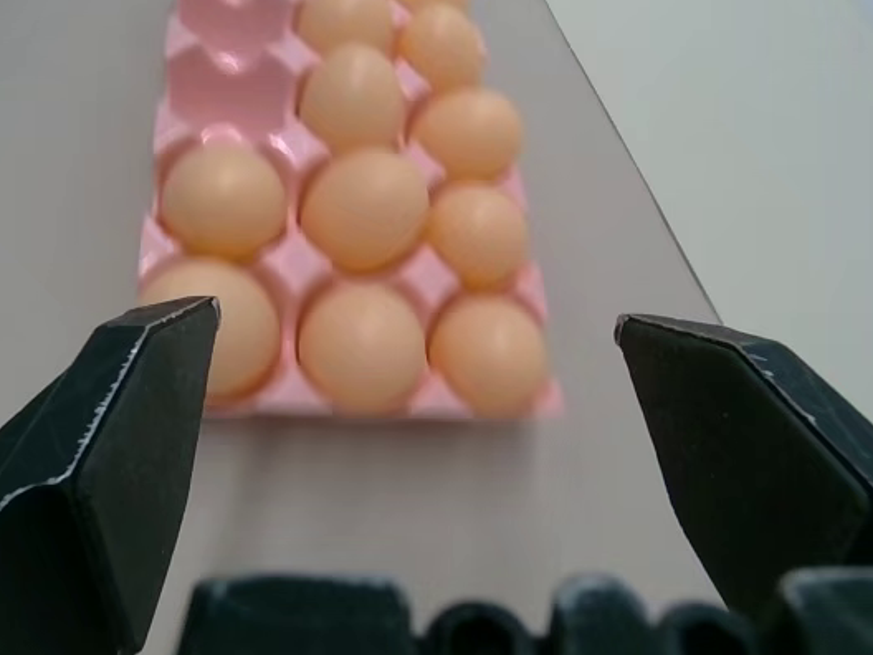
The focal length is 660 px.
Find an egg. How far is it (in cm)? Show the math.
Location: (361, 343)
Edges: (362, 285), (362, 412)
Size in pixels = 412 - 285 = 127 px
Physical size ≈ 3.9 cm
Depth = focal length · physical size / size in pixels = 660 · 3.9 / 127 = 20.3 cm
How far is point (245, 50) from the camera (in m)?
0.280
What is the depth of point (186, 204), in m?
0.200
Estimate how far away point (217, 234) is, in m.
0.199
